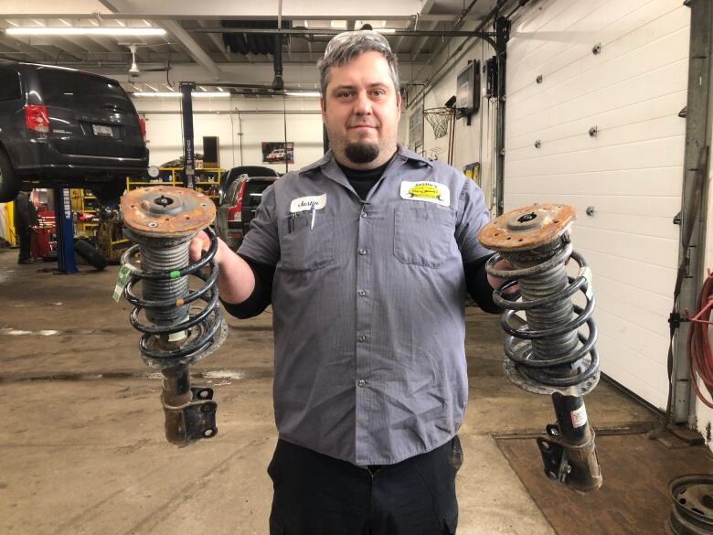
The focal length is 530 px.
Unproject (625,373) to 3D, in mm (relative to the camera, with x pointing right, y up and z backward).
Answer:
(1888, -744, -3723)

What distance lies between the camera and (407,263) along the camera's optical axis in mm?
1362

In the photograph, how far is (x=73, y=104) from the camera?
5992mm

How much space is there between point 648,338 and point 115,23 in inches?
391

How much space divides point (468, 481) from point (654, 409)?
1524mm

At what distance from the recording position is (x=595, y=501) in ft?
8.12

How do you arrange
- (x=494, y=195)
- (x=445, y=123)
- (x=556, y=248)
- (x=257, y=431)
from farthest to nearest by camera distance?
(x=445, y=123)
(x=494, y=195)
(x=257, y=431)
(x=556, y=248)

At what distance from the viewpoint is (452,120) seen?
8570mm

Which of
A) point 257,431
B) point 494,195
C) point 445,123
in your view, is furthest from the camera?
point 445,123

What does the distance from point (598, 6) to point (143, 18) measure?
6234mm

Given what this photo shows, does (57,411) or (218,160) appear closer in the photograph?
(57,411)

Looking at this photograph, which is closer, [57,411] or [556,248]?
[556,248]

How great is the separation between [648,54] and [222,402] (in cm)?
358

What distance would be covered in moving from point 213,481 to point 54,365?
2.59m

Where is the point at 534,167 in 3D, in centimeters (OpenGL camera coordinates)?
(174, 98, -520)

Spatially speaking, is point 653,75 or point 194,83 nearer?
point 653,75

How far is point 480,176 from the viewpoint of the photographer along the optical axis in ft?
23.0

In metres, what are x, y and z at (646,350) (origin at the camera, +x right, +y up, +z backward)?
(1.89, -0.54, -3.45)

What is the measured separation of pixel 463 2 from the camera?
6.84 meters

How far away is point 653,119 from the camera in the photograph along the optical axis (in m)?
3.30

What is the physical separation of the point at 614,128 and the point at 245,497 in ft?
11.0

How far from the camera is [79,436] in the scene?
3.18 meters

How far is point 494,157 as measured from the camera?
6391 millimetres
